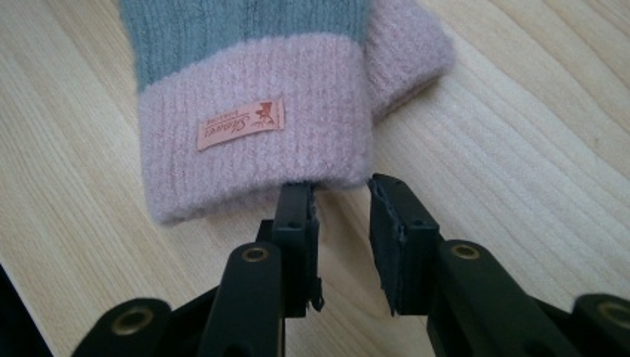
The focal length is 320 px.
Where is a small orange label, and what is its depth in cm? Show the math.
Location: (239, 122)
Opposite edges: (198, 133), (282, 112)
Apparent size = sqrt((282 - 198)^2 + (133 - 112)^2) = 87 px
Real size ≈ 3.0 cm
Distance = focal length * real size / apparent size = 320 * 3.0 / 87 = 11.0 cm
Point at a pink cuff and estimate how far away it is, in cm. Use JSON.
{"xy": [254, 142], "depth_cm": 10.7}
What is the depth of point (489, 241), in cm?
11.9
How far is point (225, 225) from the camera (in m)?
0.13
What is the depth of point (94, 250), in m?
0.14
